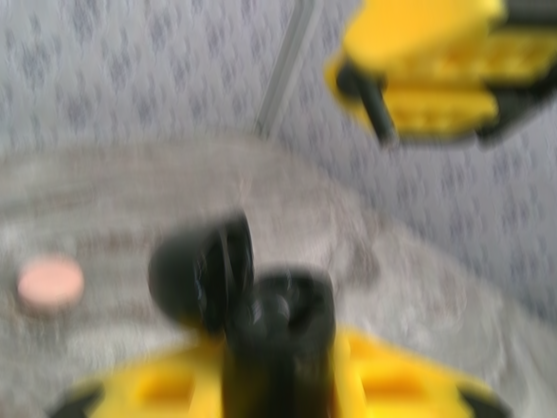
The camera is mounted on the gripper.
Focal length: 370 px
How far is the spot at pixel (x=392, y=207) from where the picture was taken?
75.1 centimeters

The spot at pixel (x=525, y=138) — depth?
59.3 centimeters

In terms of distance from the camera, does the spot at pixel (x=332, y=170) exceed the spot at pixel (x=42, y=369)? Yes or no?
yes

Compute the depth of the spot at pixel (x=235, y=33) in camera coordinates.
68.4 centimeters

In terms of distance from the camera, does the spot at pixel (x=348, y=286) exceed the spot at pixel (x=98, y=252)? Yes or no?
yes

